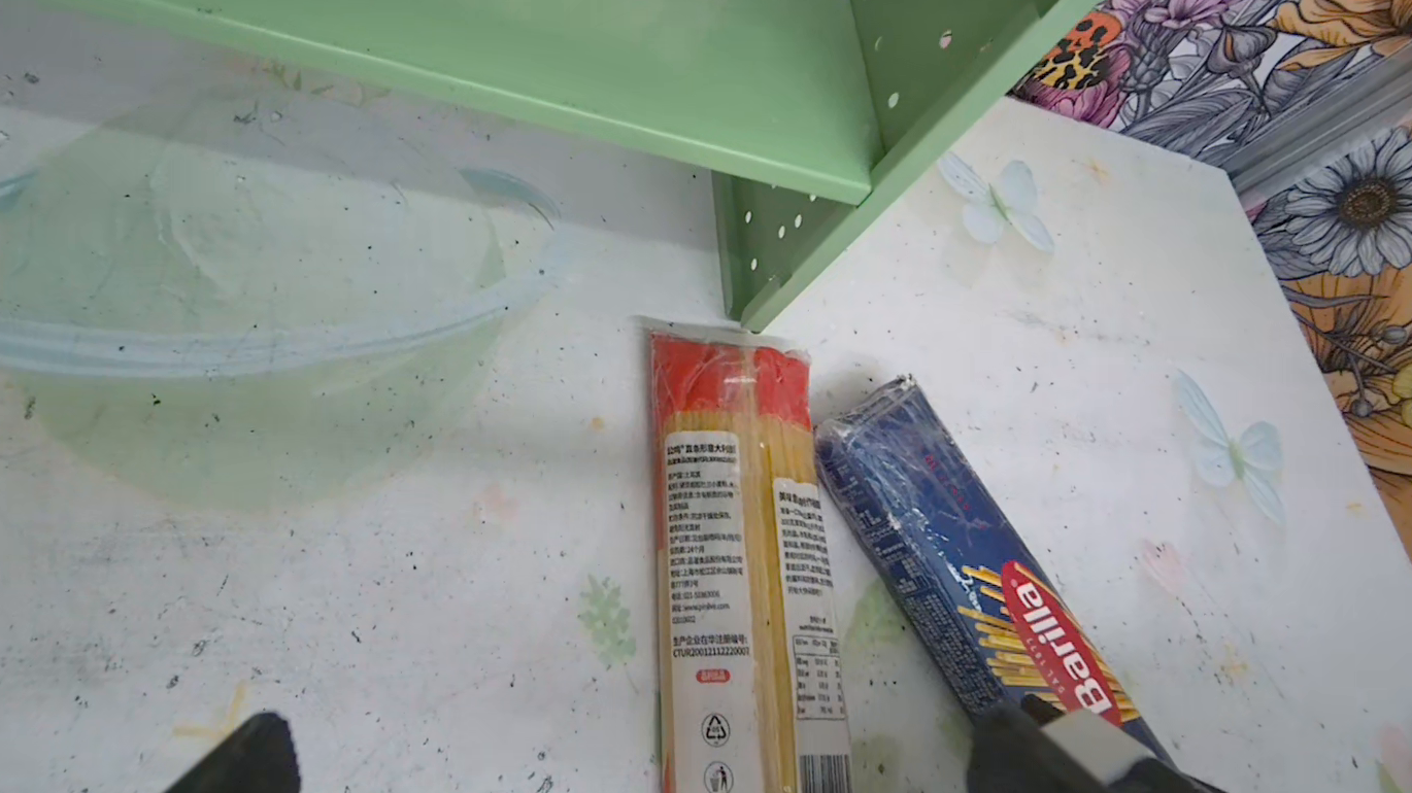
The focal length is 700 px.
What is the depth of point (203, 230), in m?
0.30
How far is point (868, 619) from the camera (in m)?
0.34
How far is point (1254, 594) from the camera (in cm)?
45.3
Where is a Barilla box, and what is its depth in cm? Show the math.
Location: (1003, 636)
Endpoints: (921, 637), (1035, 560)
Size in the image = √((1035 − 921)² + (637 − 560)²) = 138 px
Physical size ≈ 6.6 cm
Distance from the camera = focal length × physical size / size in the image = 700 × 6.6 / 138 = 33.5 cm
